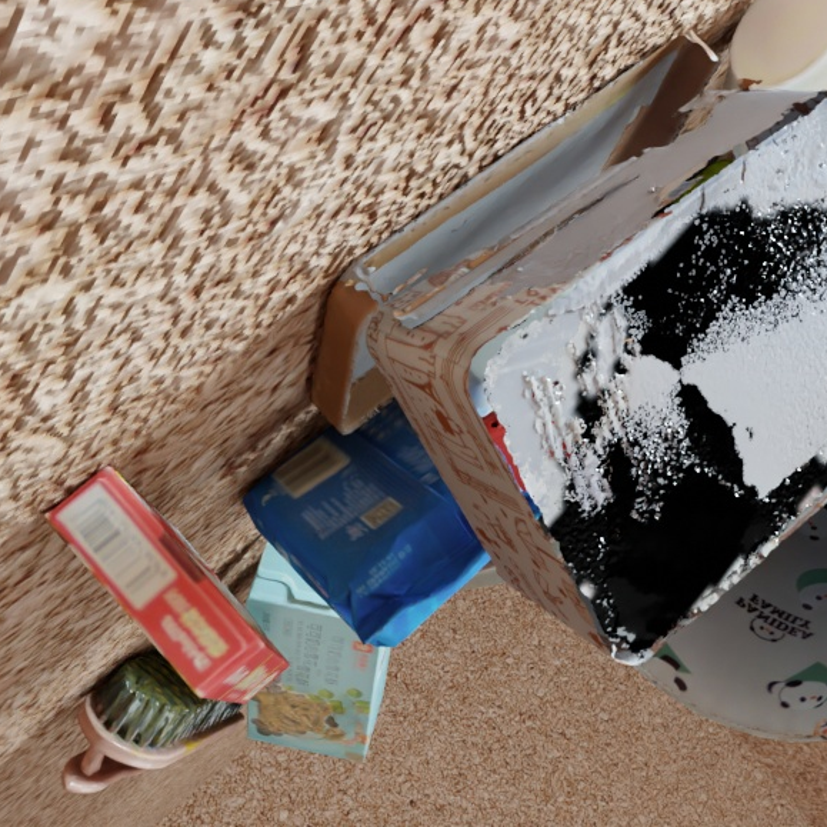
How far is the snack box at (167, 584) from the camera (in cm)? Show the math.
Edges: (79, 485), (257, 692)
Actual size ≈ 9.6 cm
Size in pixels = √((257 − 79)² + (692 − 485)²) = 273 px
Focal length ≈ 1310 px
Distance = focal length × actual size / size in pixels = 1310 × 9.6 / 273 = 46.1 cm
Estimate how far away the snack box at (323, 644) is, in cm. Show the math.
Edges: (273, 546), (274, 744)
Actual size ≈ 11.4 cm
Size in pixels = √((274 − 273)² + (744 − 546)²) = 198 px
Distance = focal length × actual size / size in pixels = 1310 × 11.4 / 198 = 75.4 cm
